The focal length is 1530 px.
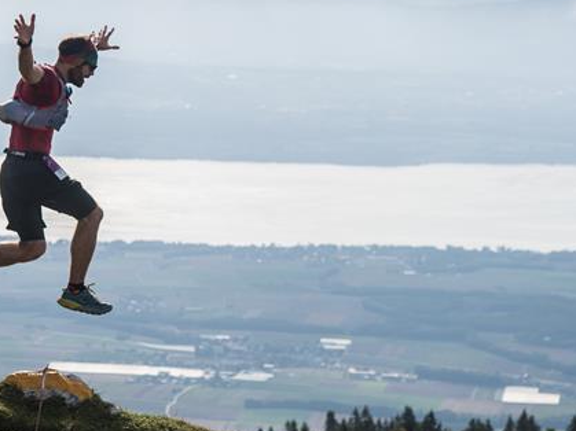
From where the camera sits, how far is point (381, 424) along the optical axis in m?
58.2

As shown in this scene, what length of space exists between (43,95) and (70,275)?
2655 millimetres

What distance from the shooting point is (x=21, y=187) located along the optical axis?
17.1 meters

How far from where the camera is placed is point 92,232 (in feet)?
58.6

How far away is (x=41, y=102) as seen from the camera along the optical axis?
16739 millimetres

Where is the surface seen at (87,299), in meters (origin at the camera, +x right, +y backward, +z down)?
(-2.35, -17.90, 0.99)

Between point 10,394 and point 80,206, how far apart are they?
10.9ft

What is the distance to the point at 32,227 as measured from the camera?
17540 mm

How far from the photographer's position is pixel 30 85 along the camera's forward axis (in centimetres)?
1659

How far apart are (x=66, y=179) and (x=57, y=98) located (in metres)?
1.09

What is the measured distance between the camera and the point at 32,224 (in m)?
17.5

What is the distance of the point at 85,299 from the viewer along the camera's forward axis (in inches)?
705

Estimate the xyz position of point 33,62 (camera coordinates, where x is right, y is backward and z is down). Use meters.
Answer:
(-2.68, -15.96, -1.61)

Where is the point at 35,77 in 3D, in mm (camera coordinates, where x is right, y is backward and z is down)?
(-2702, -16197, -1474)

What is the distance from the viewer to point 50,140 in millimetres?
17103

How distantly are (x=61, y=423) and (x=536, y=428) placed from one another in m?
25.2
